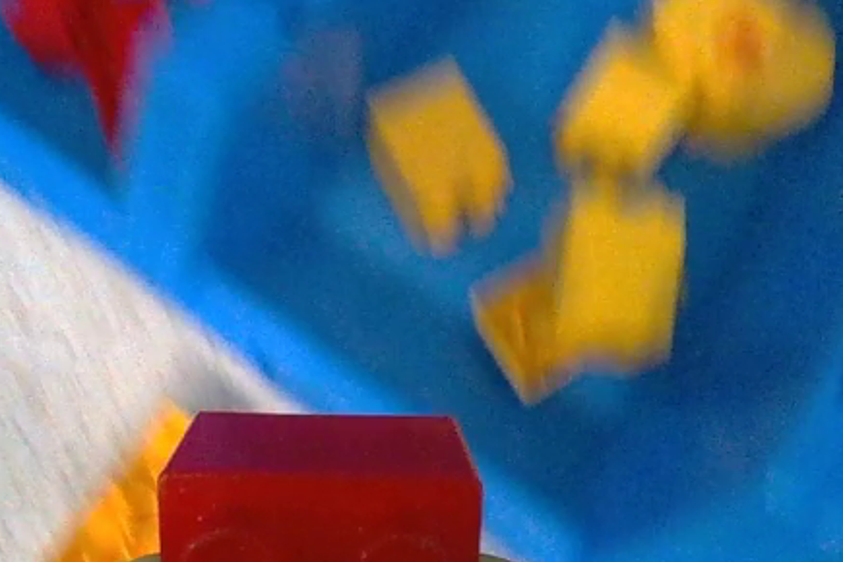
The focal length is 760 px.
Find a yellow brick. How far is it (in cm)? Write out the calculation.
Position in the image: (624, 111)
Opposite edges: (597, 167), (654, 52)
Apparent size = √((654 − 597)² + (167 − 52)²) = 128 px
Real size ≈ 4.1 cm
Depth = focal length × real size ÷ apparent size = 760 × 4.1 ÷ 128 = 24.3 cm
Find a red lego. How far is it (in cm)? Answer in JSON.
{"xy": [322, 533], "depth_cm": 6.9}
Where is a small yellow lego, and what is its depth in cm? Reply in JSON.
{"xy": [435, 146], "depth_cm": 24.1}
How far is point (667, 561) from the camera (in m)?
0.165
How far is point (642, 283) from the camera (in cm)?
20.6
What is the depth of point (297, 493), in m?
0.069
